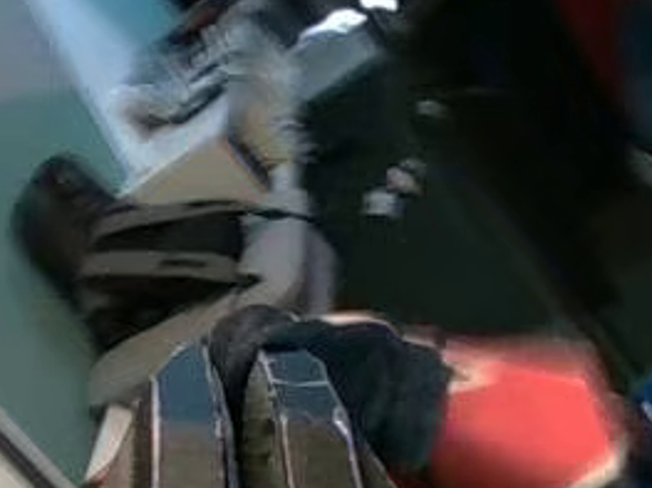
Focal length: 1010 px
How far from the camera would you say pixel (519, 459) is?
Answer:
About 12.1 centimeters from the camera.
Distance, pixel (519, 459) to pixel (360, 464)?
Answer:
They're about 4.1 centimeters apart.
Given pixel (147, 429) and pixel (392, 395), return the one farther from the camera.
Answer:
Pixel (392, 395) is deeper.
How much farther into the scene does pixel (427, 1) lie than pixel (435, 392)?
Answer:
About 62.0 centimeters.
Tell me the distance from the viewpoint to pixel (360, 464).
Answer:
8.5 centimeters, roughly.
